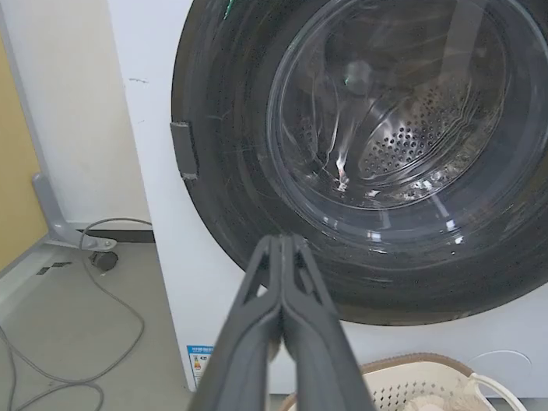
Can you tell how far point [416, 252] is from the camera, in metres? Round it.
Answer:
The distance from the camera to point [416, 252] is 0.48 m.
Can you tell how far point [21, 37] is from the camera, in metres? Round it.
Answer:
In camera coordinates, point [21, 37] has a depth of 0.94 m.
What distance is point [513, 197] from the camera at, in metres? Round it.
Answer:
Judging by eye, point [513, 197] is 0.43 m from the camera.
